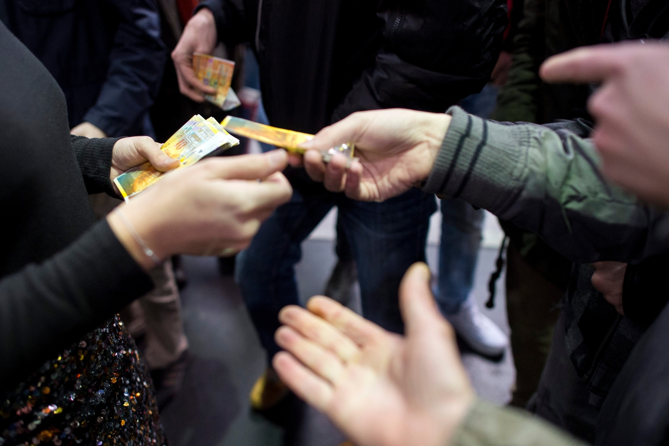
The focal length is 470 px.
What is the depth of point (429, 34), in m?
0.522
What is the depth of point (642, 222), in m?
0.395
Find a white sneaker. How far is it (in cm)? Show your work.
Pixel: (478, 329)
Edge pixels: (459, 310), (501, 353)
Span in the image = sqrt((501 - 459)^2 + (353 - 310)^2) = 60 px
Actual span ≈ 13.0 cm
Depth = focal length * actual span / span in the image = 470 * 13.0 / 60 = 101.8 cm
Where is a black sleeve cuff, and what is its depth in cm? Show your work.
Pixel: (95, 162)
Edge pixels: (89, 138), (107, 194)
Span in the image = sqrt((107 - 89)^2 + (194 - 138)^2) = 59 px
Actual span ≈ 6.5 cm
Depth = focal length * actual span / span in the image = 470 * 6.5 / 59 = 51.8 cm
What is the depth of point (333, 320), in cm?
41.9
